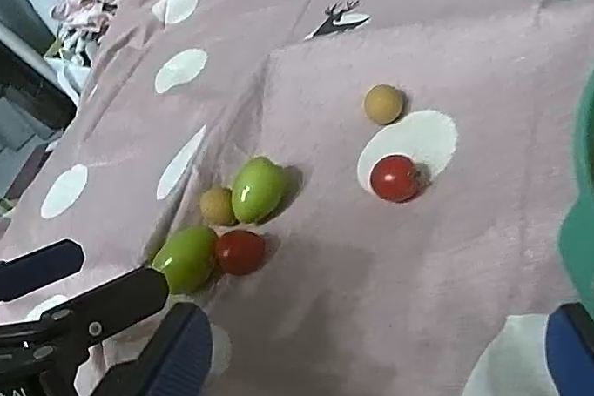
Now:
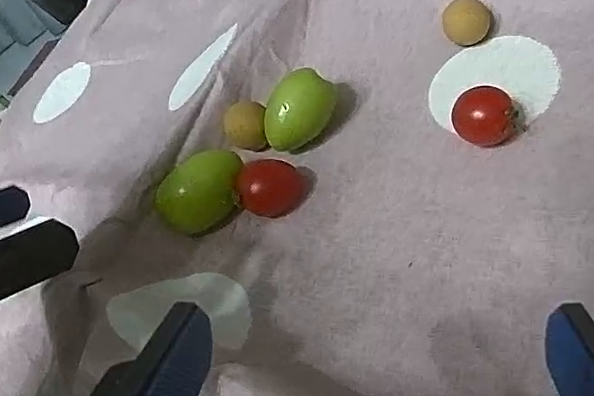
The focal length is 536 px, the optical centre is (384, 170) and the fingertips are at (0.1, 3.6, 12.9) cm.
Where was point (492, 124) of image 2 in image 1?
[400, 184]
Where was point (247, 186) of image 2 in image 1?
[222, 252]
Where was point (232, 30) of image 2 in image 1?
[203, 130]
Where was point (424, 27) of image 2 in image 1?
[352, 112]
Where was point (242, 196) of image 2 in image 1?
[218, 260]
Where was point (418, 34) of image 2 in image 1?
[348, 118]
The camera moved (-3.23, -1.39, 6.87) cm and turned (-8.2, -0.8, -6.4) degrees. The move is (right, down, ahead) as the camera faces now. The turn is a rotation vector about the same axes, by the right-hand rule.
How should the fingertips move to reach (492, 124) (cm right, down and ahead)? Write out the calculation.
Same point in image 1: (400, 184)
Lens distortion: small
Corrected for the turn = (400, 184) rotated by (8.2, 0.8, 6.4) degrees = (410, 109)
Disparity in x = 410 − 492 = -82 px
Pixels from centre = 410 − 384 = 26 px
Depth = (focal length × move right − pixels from centre × move ahead) / disparity = (536 × (-3.23) − 26 × 6.87) / (-82) = (-1731.28 − 178.62) / (-82) = -1909.9 / (-82) = 23.3 cm
Right of the camera = (x − centre x) × depth / focal length = (492 − 384) × 23.3 / 536 = 4.7 cm
Down from the camera = (y − centre y) × depth / focal length = (124 − 170) × 23.3 / 536 = -2.0 cm
From the fingertips = (right, down, depth) − fingertips = (4.7, -2.0, 23.3) − (0.1, 3.6, 12.9) = (4.6, -5.6, 10.4) cm
Between the fingers? no
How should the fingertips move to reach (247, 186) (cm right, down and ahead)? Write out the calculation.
Same point in image 1: (222, 252)
Lens distortion: too large to triangulate
Estimated depth ≈ 25.0 cm
Right of the camera = (x − centre x) × depth / focal length = (247 − 384) × 25.0 / 536 = -6.4 cm
Down from the camera = (y − centre y) × depth / focal length = (186 − 170) × 25.0 / 536 = 0.7 cm
From the fingertips = (right, down, depth) − fingertips = (-6.4, 0.7, 25.0) − (0.1, 3.6, 12.9) = (-6.5, -2.9, 12.1) cm
Between the fingers? no
